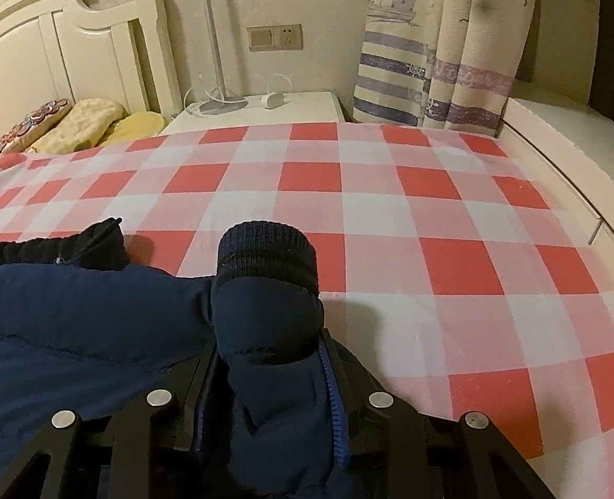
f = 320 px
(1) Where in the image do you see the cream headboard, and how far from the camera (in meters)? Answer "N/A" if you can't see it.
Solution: x=49, y=45, 0.687 metres
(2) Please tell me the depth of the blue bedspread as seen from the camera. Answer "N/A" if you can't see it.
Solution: N/A
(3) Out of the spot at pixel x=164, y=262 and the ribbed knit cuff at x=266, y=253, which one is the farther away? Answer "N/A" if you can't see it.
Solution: the spot at pixel x=164, y=262
